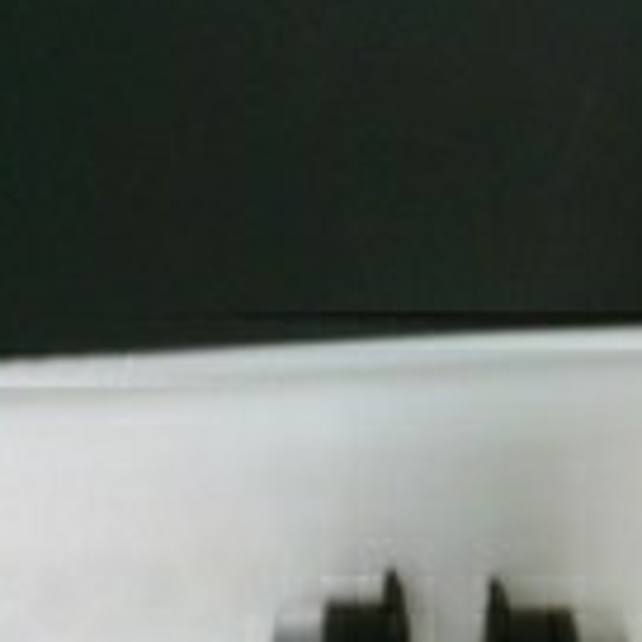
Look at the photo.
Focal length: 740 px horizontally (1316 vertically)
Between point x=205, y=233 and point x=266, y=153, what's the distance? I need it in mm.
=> 18 mm
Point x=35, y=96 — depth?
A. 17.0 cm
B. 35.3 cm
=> A
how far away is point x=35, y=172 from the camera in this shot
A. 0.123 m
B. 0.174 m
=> B
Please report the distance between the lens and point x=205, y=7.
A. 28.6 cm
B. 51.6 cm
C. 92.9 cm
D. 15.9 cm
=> D
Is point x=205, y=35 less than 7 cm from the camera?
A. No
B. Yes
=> A
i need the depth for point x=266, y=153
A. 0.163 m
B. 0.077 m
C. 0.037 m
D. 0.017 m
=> A
